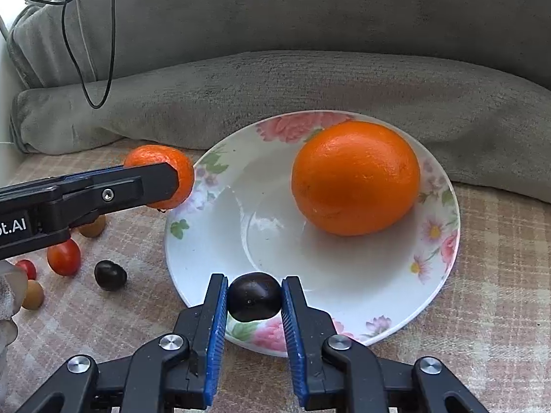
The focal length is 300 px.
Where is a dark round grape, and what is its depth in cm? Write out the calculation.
Location: (254, 297)
Edge pixels: (251, 272), (255, 321)
Size in the image = √((255 − 251)² + (321 − 272)²) = 49 px
True size ≈ 1.9 cm
Distance = focal length × true size / size in the image = 300 × 1.9 / 49 = 11.6 cm
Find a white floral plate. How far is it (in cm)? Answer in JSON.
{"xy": [199, 251], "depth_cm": 18.2}
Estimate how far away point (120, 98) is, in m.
0.28
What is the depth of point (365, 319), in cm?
12.9
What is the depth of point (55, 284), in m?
0.22
